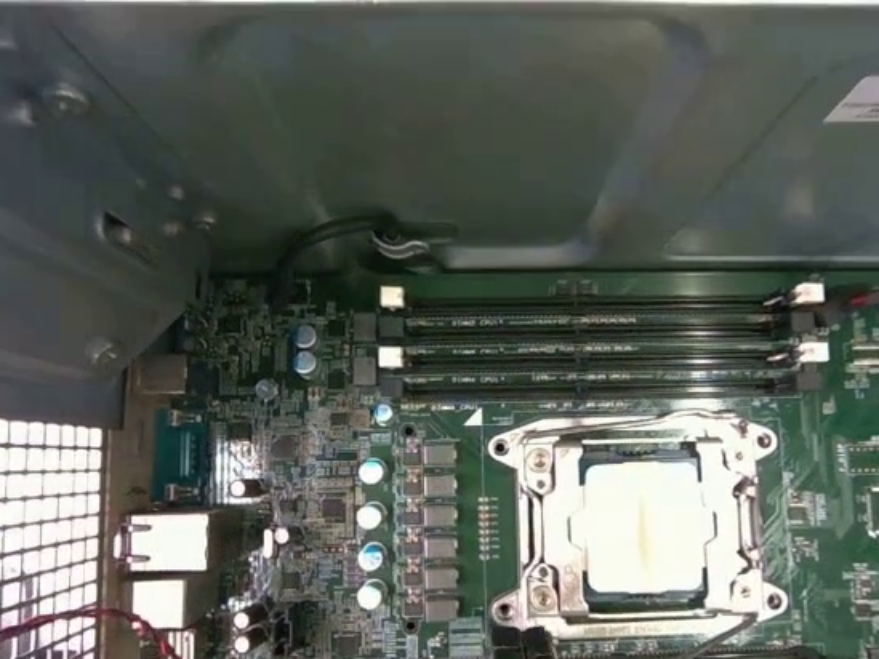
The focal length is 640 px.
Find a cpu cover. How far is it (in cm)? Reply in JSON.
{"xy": [535, 530], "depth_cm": 21.6}
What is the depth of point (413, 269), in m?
0.227
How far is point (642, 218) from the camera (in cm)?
19.1
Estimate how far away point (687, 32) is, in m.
0.108
